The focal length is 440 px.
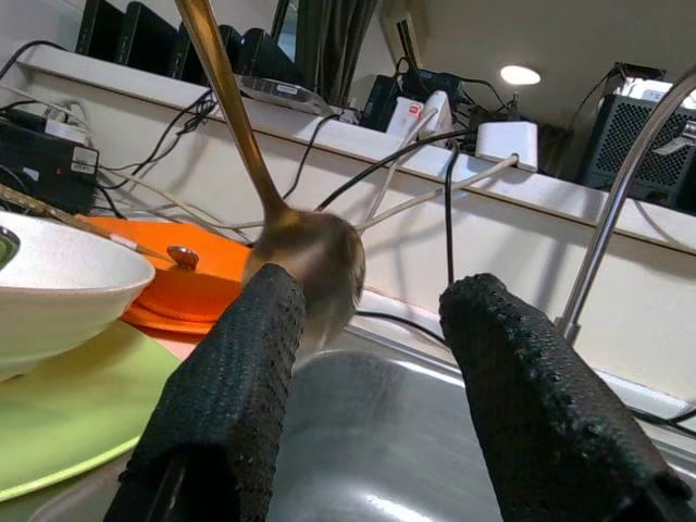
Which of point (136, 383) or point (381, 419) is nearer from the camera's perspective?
point (136, 383)

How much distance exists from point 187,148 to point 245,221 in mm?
160

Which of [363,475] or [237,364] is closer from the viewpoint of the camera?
[237,364]

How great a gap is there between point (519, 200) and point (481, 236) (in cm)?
6.6

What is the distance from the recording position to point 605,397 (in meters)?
0.062

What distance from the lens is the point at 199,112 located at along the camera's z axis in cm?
57.6

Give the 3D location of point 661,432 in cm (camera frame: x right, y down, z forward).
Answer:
(35.4, 19.7, 48.4)

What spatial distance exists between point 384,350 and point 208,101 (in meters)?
0.407

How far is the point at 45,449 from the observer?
0.569ft

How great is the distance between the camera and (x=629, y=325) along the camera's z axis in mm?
517

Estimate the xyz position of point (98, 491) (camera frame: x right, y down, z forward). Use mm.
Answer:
(-99, 94, 173)

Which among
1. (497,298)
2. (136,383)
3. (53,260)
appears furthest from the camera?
(53,260)

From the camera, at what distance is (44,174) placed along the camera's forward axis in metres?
0.598

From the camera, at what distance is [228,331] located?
0.239 ft

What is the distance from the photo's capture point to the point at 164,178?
688 millimetres

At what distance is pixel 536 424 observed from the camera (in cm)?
6.4

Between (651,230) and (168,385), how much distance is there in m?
0.554

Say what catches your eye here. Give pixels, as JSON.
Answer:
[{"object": "spoon", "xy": [298, 257]}]
